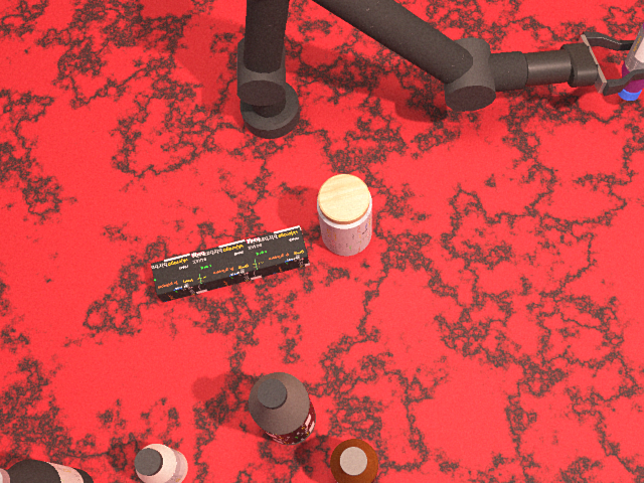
real distance the jar near <345, 214> to the box near <229, 264>:
18.4 cm.
the bottle near <354, 462> depth:
86.3 cm.
range the bottle near <354, 462> to point <367, 177>:
41.7 cm.
distance from camera to the box near <229, 264>:
104.0 cm.
the jar near <345, 214> depth from viewpoint:
95.6 cm.
real distance point <469, 286> to point <251, 242>:
29.8 cm.
closest to lens, point <278, 436> or point <469, 286>:
Point <278, 436>.
